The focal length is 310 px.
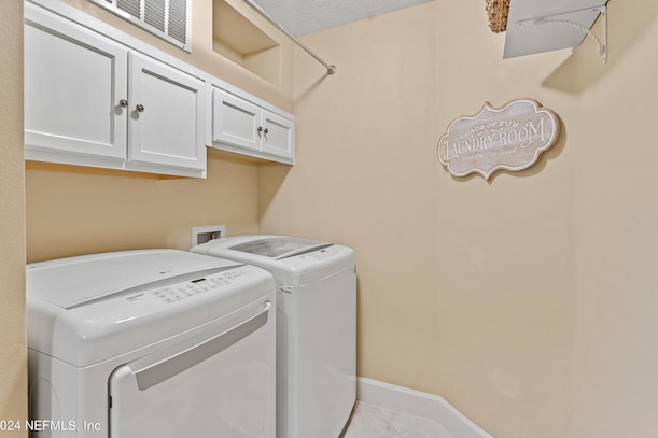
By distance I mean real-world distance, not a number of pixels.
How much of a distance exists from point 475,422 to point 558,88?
5.75ft

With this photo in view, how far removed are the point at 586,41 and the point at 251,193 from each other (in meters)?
2.11

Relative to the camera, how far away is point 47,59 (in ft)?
3.22

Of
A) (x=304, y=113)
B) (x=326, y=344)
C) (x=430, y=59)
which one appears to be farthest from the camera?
(x=304, y=113)

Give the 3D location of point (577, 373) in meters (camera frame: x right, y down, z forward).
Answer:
(1.06, 0.66, 1.31)

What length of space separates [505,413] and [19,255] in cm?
202

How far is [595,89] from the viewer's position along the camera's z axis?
1188 millimetres

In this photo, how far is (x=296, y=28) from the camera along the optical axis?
2220 mm

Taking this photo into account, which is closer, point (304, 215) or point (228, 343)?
point (228, 343)

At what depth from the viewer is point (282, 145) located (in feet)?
7.21

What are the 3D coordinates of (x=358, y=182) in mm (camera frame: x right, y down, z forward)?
(201, -255, 2131)

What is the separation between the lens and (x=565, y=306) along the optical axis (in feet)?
4.52

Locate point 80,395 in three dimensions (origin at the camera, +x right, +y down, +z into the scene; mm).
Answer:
(-546, 387, 668)

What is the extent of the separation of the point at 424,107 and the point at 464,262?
980 millimetres

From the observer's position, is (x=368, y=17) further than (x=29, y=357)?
Yes

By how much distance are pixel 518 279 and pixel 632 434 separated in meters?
0.69

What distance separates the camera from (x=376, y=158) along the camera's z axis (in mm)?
2073

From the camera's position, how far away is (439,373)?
1.89 metres

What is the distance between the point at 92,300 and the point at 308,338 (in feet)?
2.96

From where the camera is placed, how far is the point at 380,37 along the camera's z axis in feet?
6.73

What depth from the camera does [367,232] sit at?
2.11 meters

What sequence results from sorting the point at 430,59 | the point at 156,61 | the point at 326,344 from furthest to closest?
the point at 430,59 > the point at 326,344 > the point at 156,61

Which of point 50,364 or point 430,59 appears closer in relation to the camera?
point 50,364
